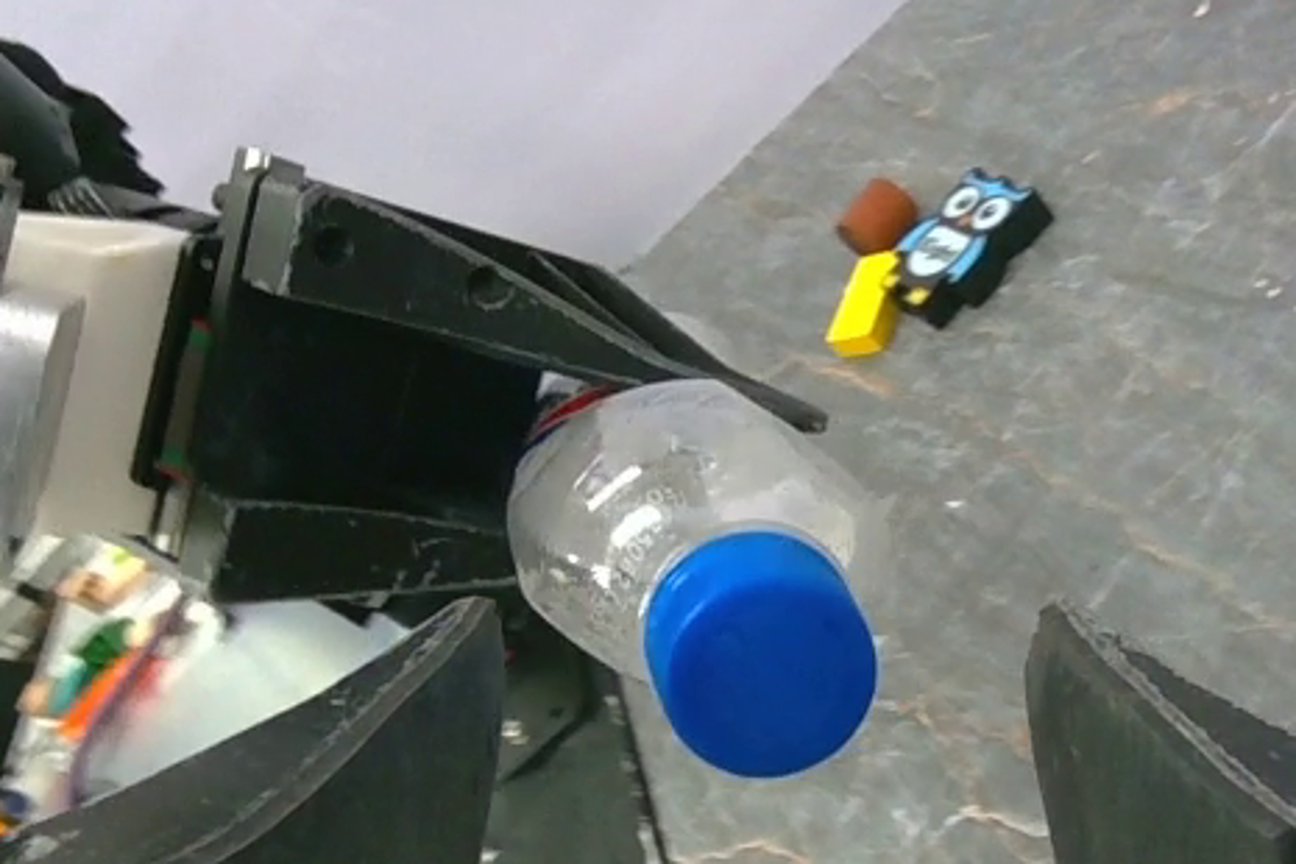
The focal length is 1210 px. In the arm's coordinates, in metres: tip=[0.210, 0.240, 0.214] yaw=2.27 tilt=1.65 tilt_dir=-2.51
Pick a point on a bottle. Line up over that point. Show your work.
Bottle: pixel (639, 508)
Spot straight below the gripper: (815, 660)
Error right in the image ≈ -0.032 m
Error up in the image ≈ 0.043 m
Image right, in the arm's axes = (cos(yaw), sin(yaw)) = (cos(2.27), sin(2.27)) = (-0.644, 0.765)
Image up, in the arm's axes = (-sin(yaw), cos(yaw)) = (-0.765, -0.644)
Move = error right × image right + error up × image up = -0.032 × (-0.644, 0.765) + 0.043 × (-0.765, -0.644) = (-0.012, -0.052) m
Goal = tip + move = (0.210, 0.240) + (-0.012, -0.052) = (0.198, 0.188) m
Distance to move = √((-0.012)² + (-0.052)²) = 0.053 m
Lined up before moving (within 0.02 m)? 0.053 ≥ 0.02, so no
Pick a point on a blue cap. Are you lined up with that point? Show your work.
Blue cap: pixel (762, 653)
Spot straight below the gripper: (815, 660)
Error right in the image ≈ -0.006 m
Error up in the image ≈ 0.001 m
Image right, in the arm's axes = (cos(yaw), sin(yaw)) = (cos(2.27), sin(2.27)) = (-0.644, 0.765)
Image up, in the arm's axes = (-sin(yaw), cos(yaw)) = (-0.765, -0.644)
Move = error right × image right + error up × image up = -0.006 × (-0.644, 0.765) + 0.001 × (-0.765, -0.644) = (0.003, -0.005) m
Goal = tip + move = (0.210, 0.240) + (0.003, -0.005) = (0.213, 0.235) m
Distance to move = √(0.003² + (-0.005)²) = 0.006 m
Lined up (within 0.02 m)? 0.006 < 0.02, so yes
